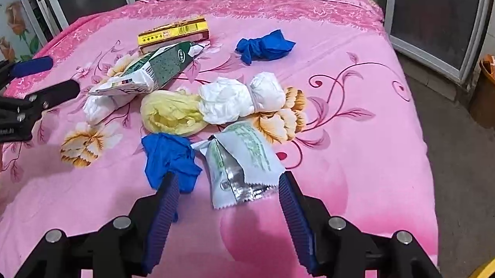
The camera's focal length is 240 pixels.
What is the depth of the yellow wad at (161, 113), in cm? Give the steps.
Physical size: about 6.1 cm
Edge pixels: (141, 114), (200, 112)
Size in pixels = sqrt((200 - 141)^2 + (114 - 112)^2) = 59 px
Depth = focal length * physical size / size in pixels = 240 * 6.1 / 59 = 24.8 cm
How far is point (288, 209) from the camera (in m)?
0.101
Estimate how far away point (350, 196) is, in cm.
16.9
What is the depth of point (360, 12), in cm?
40.9
